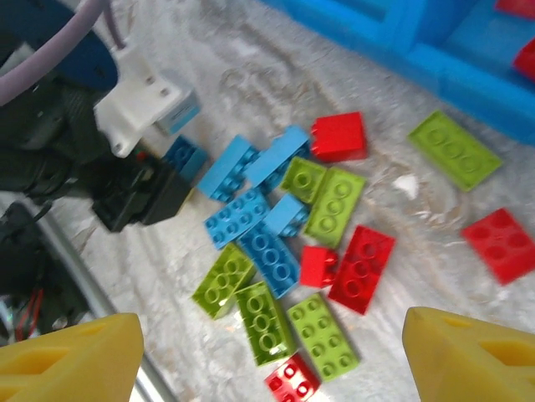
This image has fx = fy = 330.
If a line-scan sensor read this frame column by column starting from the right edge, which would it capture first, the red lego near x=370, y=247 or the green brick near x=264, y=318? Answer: the red lego
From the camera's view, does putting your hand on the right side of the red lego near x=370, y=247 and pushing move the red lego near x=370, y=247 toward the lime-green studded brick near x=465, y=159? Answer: no
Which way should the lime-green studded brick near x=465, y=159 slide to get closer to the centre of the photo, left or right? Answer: left
